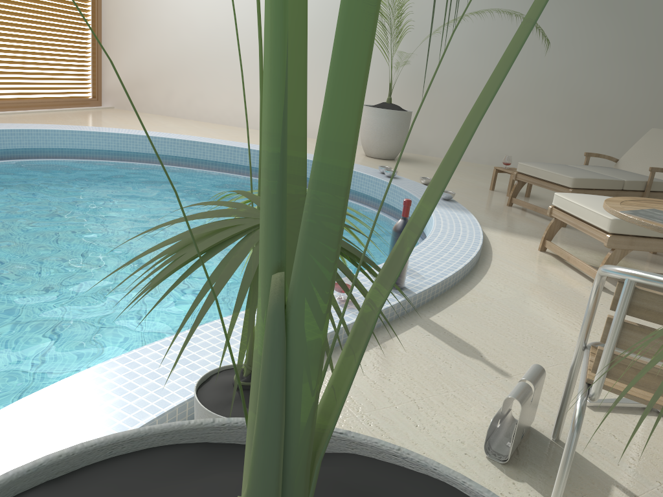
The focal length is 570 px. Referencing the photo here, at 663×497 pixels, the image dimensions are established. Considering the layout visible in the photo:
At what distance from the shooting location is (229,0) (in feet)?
27.9

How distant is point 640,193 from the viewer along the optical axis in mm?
5157

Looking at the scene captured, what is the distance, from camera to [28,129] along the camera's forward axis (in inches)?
236

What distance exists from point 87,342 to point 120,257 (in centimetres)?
117

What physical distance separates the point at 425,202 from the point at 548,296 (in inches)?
122

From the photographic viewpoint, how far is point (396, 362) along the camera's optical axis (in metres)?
2.23

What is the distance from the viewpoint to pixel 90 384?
1708mm

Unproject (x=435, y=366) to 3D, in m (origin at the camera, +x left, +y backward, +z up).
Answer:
(-0.41, -2.24, -0.46)

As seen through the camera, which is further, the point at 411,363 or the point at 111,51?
the point at 111,51

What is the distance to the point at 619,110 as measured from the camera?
7644mm

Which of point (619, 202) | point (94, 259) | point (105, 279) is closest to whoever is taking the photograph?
point (619, 202)

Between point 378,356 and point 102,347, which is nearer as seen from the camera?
point 378,356

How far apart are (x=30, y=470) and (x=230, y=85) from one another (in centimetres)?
882

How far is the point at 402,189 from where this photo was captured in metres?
5.31

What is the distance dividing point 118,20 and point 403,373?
874cm

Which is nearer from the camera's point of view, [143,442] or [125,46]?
[143,442]

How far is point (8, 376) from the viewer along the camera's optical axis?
7.48ft

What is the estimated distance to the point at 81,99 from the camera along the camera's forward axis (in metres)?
8.97

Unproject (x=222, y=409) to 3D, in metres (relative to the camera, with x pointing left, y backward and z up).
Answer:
(0.24, -1.26, -0.35)

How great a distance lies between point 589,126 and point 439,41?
2.34 m

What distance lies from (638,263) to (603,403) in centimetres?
238

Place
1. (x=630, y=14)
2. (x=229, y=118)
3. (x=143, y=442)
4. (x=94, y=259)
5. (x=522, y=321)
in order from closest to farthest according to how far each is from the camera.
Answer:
1. (x=143, y=442)
2. (x=522, y=321)
3. (x=94, y=259)
4. (x=630, y=14)
5. (x=229, y=118)

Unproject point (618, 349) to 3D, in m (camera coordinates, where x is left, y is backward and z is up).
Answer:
(-0.88, -1.75, -0.31)
